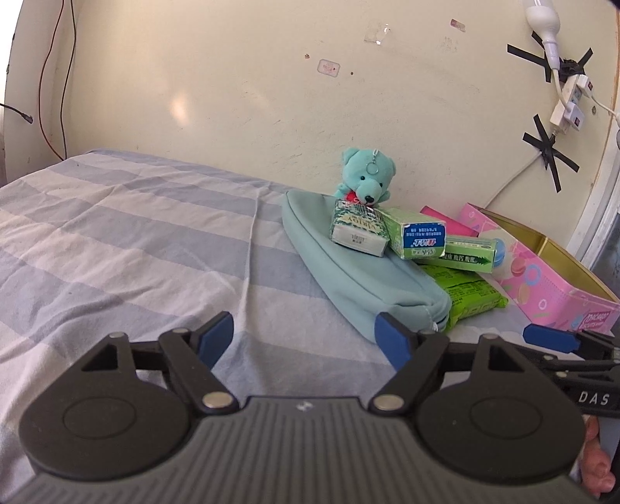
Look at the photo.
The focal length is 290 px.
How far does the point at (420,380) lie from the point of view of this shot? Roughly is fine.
It's about 3 in away.
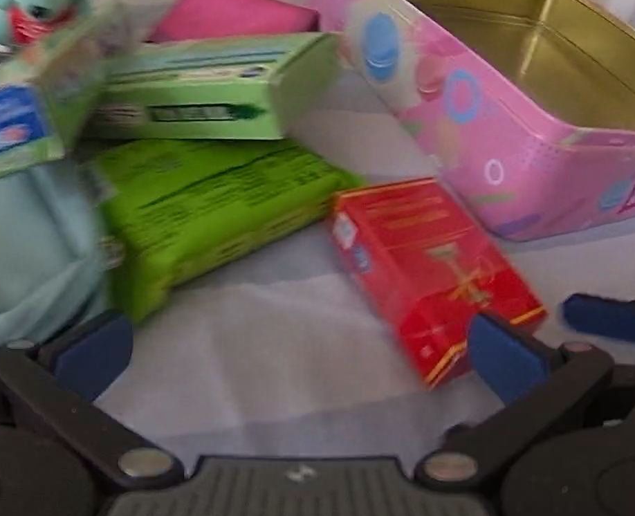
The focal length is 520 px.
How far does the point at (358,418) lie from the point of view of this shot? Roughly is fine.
It's about 7 in away.
